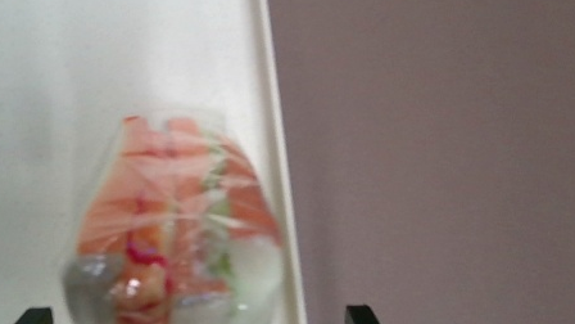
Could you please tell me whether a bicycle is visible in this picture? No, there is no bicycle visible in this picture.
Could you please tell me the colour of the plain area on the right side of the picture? Muted mauve-brown
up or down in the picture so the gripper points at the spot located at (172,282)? Go up to aim at the spot located at (172,282).
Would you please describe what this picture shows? A blurry, shiny clear-wrapped item with orange, green and white areas lies on a white surface beside a plain mauve-brown area, with two dark tips at the bottom edge.
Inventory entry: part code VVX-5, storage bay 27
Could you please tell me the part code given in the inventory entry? The part code is VVX-5.
